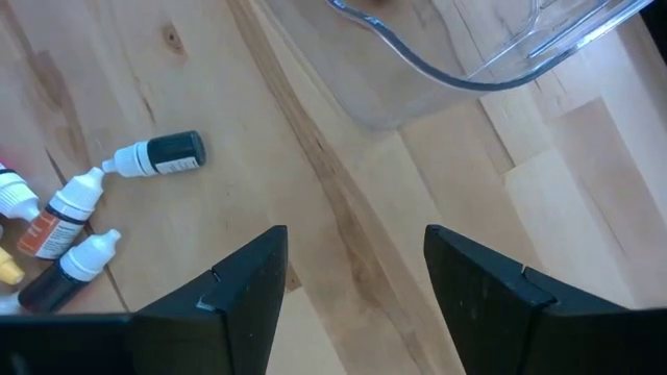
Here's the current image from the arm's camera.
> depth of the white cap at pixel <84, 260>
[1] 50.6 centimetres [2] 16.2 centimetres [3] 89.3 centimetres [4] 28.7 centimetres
2
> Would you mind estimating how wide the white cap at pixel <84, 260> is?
1.5 centimetres
